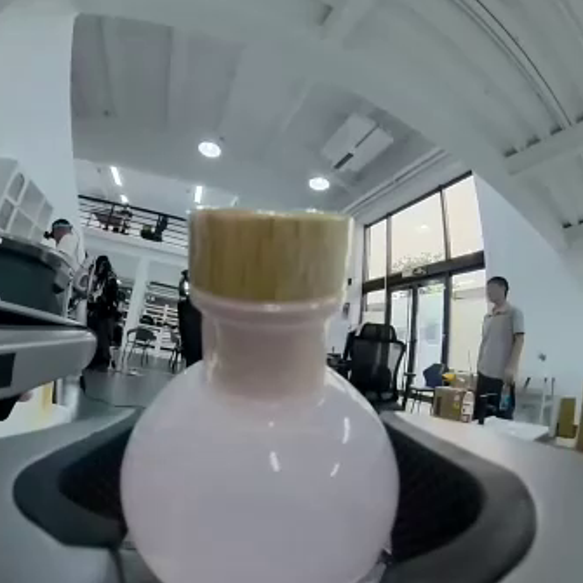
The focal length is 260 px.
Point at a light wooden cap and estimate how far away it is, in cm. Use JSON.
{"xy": [244, 256], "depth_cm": 6.3}
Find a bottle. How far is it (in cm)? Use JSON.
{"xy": [260, 470], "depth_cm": 5.9}
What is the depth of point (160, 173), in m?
6.453
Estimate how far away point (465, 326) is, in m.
3.894
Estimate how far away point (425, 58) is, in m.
1.190
